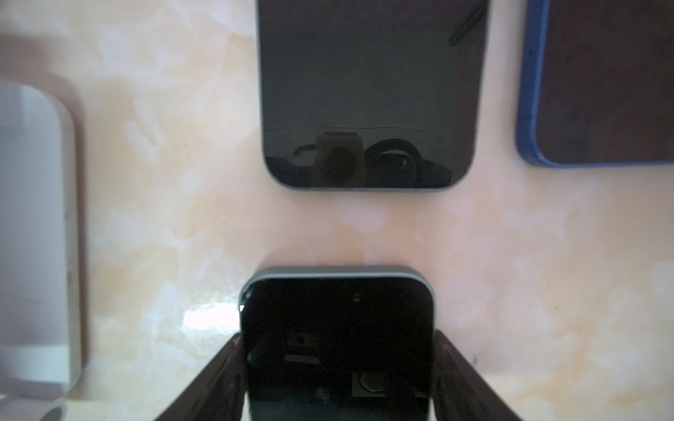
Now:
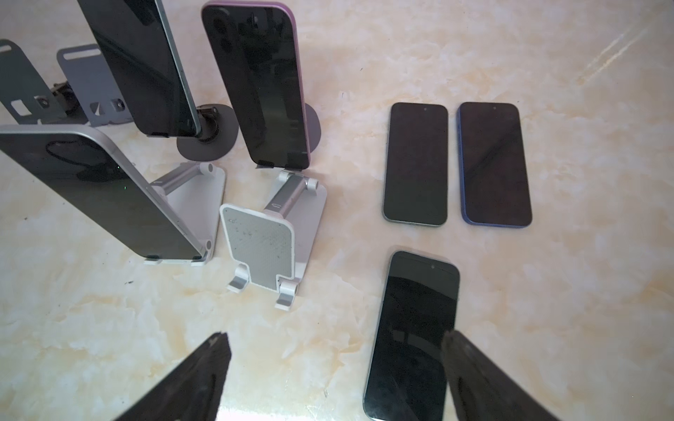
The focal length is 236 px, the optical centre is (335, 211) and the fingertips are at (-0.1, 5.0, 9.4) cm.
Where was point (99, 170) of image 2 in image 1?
out of view
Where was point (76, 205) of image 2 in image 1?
out of view
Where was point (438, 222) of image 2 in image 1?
[441, 181]
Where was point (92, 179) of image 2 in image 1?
out of view
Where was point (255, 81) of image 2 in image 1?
out of view
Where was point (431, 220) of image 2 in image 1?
[426, 175]
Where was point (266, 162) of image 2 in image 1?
out of view
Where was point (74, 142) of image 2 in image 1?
out of view
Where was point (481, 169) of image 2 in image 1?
out of view
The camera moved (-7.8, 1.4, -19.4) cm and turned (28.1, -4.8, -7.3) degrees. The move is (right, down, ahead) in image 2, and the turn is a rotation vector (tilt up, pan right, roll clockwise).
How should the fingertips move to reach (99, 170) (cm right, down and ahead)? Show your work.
Match in image 1: out of view, so can't triangulate
Depth by eye ≈ 15.6 cm
Right of the camera = (x - centre x) · depth / focal length = (99 - 335) · 15.6 / 236 = -15.6 cm
Down from the camera = (y - centre y) · depth / focal length = (170 - 211) · 15.6 / 236 = -2.7 cm
From the fingertips = (right, down, depth) - fingertips = (-15.6, -2.7, 15.6) - (-0.1, 5.0, 9.4) = (-15.5, -7.7, 6.2) cm
If I closed now, would that point be between the fingertips? no
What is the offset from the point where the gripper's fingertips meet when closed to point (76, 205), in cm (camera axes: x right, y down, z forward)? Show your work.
Match in image 1: out of view, so can't triangulate
Depth by eye ≈ 18.6 cm
Right of the camera = (x - centre x) · depth / focal length = (76 - 335) · 18.6 / 236 = -20.4 cm
Down from the camera = (y - centre y) · depth / focal length = (205 - 211) · 18.6 / 236 = -0.5 cm
From the fingertips = (right, down, depth) - fingertips = (-20.4, -0.5, 18.6) - (-0.1, 5.0, 9.4) = (-20.3, -5.5, 9.2) cm
If I closed now, would that point be between the fingertips? no
